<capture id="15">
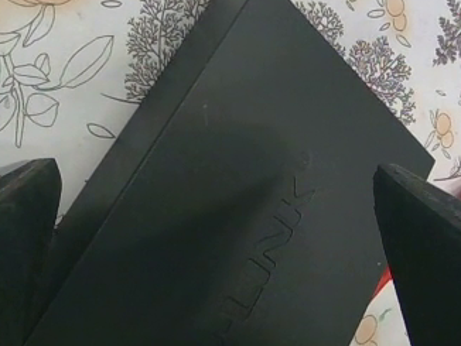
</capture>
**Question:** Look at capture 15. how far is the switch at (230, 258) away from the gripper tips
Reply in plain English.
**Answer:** That's about 1.0 inches.

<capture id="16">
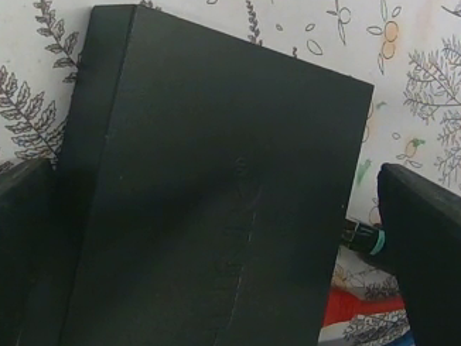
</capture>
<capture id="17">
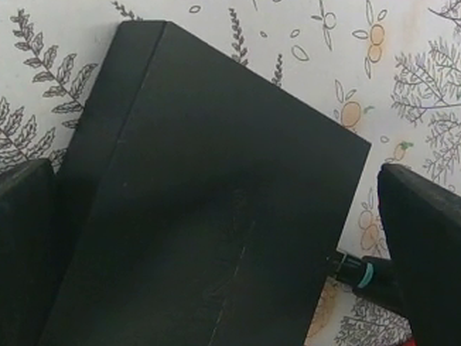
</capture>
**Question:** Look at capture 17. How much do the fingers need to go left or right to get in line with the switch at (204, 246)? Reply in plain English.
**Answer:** It's 0.1 inches left.

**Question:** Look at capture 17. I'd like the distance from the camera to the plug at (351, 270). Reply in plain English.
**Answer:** The plug at (351, 270) sits about 8.7 inches away.

